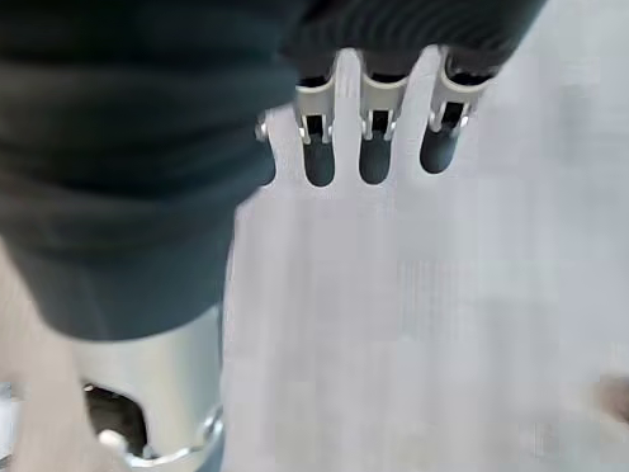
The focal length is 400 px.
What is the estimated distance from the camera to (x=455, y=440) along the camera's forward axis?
673 millimetres

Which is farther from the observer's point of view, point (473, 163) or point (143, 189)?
point (473, 163)

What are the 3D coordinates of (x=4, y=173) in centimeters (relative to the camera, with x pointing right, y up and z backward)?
(-3.9, 0.8, -4.9)

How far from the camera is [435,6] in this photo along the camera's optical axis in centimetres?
7.6

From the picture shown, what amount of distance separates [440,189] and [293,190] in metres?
0.457

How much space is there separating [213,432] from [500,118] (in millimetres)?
738

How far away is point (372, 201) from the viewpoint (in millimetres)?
892

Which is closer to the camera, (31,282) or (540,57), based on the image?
(31,282)

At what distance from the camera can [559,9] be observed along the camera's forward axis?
2.163 feet

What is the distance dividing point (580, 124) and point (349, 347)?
57.9 centimetres

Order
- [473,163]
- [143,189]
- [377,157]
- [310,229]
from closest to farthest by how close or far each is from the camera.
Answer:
[143,189] < [377,157] < [473,163] < [310,229]

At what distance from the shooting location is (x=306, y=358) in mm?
981

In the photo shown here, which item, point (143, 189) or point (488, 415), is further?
point (488, 415)

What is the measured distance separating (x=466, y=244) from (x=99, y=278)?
720 millimetres

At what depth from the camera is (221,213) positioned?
6.6 cm

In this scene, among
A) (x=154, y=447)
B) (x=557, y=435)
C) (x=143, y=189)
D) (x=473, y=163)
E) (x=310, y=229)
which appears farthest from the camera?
(x=310, y=229)

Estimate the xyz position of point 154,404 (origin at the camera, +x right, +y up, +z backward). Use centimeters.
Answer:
(-3.0, -3.1, -7.1)

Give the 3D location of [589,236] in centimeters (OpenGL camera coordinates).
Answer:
(38.6, -0.2, -58.2)

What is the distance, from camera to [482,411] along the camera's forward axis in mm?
649

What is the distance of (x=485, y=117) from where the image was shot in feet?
2.370

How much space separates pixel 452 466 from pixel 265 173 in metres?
0.763

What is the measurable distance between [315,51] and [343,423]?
90.8 centimetres

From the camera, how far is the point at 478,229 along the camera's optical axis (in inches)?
27.56
